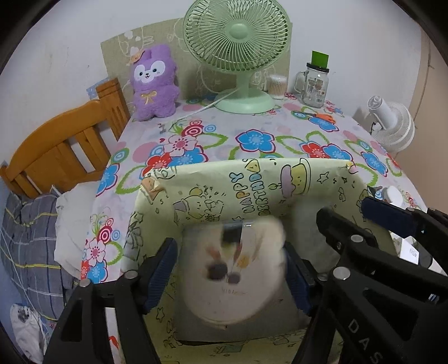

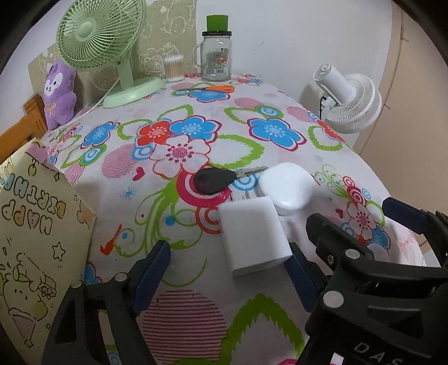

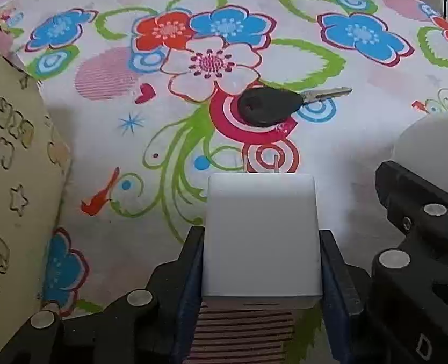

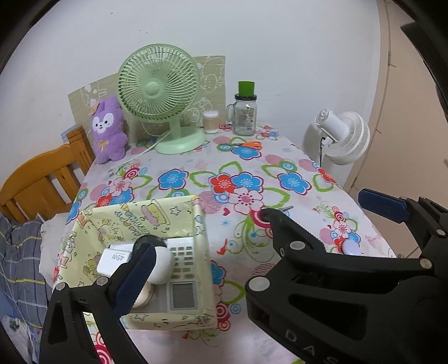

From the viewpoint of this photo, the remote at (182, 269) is 215 mm away.
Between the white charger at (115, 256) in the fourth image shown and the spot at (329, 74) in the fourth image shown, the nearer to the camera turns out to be the white charger at (115, 256) in the fourth image shown.
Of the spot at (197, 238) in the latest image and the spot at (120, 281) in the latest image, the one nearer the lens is the spot at (120, 281) in the latest image.
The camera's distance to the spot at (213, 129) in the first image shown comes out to 352 mm.
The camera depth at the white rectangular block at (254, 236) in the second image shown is 103 mm.
